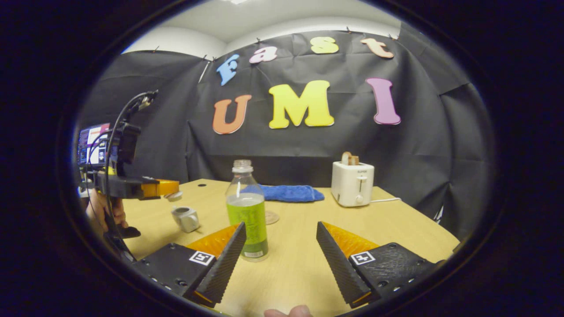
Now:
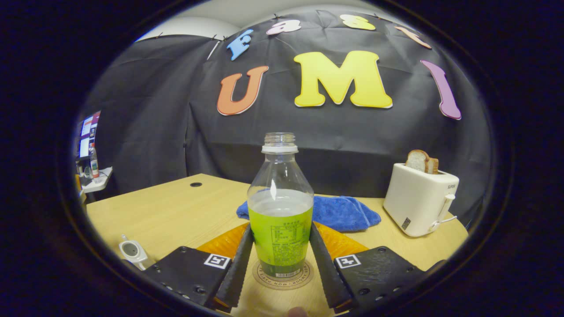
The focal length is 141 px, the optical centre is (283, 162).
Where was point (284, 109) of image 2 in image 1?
[262, 130]
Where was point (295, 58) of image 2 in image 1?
[269, 90]
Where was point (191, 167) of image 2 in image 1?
[192, 174]
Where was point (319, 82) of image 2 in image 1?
[285, 110]
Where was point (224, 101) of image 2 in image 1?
[218, 123]
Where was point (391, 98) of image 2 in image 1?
[333, 118]
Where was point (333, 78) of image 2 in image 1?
[294, 107]
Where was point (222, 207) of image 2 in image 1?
[225, 194]
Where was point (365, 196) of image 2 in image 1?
[322, 186]
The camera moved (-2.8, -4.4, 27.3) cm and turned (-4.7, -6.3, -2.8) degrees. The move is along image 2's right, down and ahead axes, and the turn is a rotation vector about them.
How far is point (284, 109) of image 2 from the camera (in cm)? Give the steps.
In image 1: (262, 130)
Lens distortion: too large to triangulate
Depth by eye ≈ 52.6 cm
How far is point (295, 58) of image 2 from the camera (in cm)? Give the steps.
In image 1: (269, 90)
Lens distortion: too large to triangulate
Depth by eye ≈ 48.5 cm
